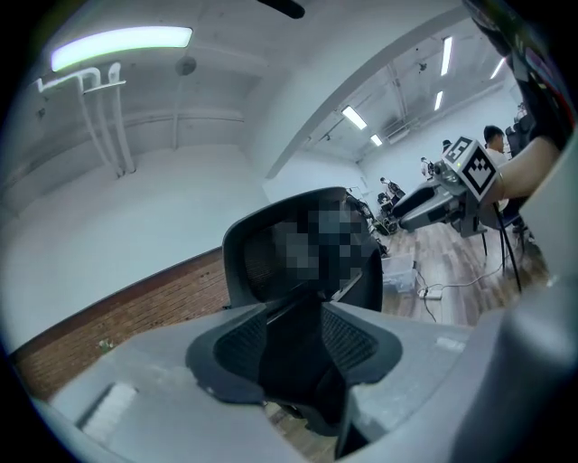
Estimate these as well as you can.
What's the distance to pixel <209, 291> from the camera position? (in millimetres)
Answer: I'd estimate 1339mm.
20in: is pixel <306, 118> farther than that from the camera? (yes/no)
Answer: yes
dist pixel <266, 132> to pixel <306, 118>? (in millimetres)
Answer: Roughly 618mm.
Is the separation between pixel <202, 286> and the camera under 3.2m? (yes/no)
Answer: yes
